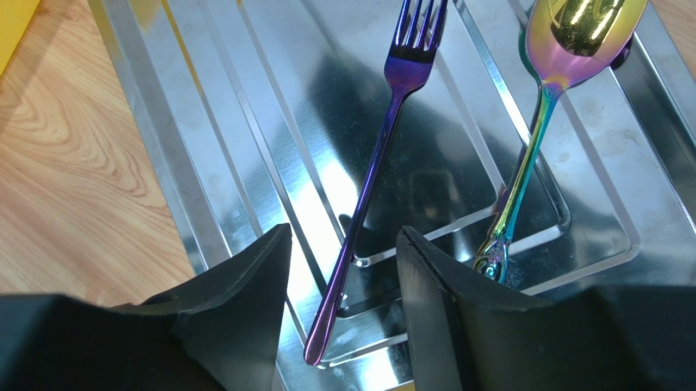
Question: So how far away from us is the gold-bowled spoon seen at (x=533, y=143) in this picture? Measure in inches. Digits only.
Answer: 6.7

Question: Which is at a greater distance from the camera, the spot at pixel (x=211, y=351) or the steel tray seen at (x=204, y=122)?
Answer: steel tray seen at (x=204, y=122)

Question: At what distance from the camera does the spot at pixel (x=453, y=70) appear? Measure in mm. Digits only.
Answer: 180

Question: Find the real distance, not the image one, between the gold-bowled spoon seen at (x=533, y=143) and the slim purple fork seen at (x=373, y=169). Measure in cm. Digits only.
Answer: 7.9

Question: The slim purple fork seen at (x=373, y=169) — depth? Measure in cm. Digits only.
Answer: 18.9

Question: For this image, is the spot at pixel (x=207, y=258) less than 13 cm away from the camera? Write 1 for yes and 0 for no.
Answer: 0

